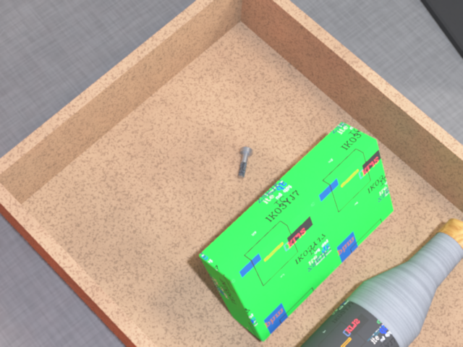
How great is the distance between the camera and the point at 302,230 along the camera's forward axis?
638 millimetres

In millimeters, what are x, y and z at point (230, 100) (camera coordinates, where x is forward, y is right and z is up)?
(772, -1, 67)

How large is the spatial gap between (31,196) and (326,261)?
26.3cm

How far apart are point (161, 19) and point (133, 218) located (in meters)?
0.207

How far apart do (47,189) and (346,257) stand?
0.267 metres

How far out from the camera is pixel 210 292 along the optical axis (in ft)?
2.298

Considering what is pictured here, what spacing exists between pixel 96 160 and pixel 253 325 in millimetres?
211

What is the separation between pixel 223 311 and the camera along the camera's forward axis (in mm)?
695

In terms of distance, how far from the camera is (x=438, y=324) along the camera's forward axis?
27.37 inches

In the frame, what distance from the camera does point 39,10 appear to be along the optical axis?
0.808 m

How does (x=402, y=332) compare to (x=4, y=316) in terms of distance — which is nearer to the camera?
(x=402, y=332)

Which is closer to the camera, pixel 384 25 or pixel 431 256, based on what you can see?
pixel 431 256

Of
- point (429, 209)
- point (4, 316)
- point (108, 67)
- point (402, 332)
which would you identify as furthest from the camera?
point (108, 67)

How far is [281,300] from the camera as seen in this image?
0.660m

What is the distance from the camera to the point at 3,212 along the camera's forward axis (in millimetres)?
699

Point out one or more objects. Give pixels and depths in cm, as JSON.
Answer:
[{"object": "bolt", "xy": [244, 160], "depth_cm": 73.9}]

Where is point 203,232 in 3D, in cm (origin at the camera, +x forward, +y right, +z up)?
(72.1, -2.4, -5.1)

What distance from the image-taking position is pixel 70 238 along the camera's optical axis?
0.715 m
